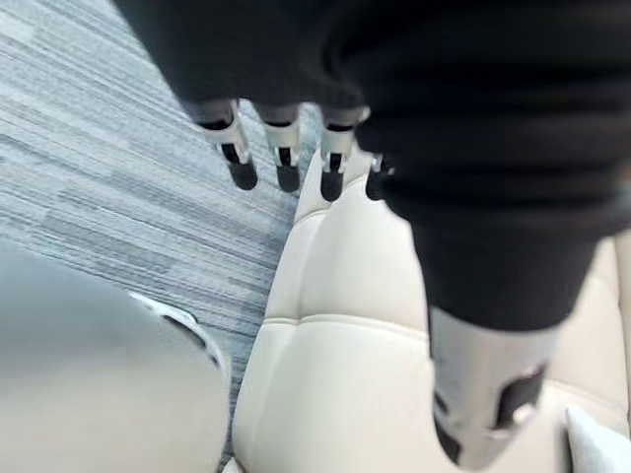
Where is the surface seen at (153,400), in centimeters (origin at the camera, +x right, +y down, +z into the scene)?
(-9.2, 8.4, 16.1)

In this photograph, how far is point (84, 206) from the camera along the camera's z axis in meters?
0.444

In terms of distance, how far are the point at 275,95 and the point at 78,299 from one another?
0.149 m

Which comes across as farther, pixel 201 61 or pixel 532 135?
pixel 201 61

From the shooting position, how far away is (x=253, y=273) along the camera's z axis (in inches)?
21.47

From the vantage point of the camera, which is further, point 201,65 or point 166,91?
point 166,91

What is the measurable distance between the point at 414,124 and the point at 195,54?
0.055 meters

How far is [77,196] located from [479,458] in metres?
0.560

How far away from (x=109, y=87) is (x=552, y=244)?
0.651m

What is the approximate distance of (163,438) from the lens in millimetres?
162

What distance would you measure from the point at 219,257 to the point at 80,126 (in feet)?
0.953

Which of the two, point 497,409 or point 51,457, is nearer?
point 497,409

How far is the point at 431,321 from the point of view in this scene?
0.068m

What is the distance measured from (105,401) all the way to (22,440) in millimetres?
32

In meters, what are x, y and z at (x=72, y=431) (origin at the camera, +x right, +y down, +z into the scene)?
(-0.117, 0.086, 0.137)

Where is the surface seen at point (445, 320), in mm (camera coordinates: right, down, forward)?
(26, 16, 63)

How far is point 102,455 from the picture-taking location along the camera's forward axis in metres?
0.143

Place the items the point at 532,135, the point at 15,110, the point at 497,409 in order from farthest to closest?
the point at 15,110 → the point at 497,409 → the point at 532,135

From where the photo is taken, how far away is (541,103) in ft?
0.133

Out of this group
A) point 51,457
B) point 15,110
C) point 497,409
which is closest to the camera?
point 497,409

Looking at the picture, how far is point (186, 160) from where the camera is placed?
53.0cm

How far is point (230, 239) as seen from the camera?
1.761 feet

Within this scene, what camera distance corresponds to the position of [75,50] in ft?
1.583
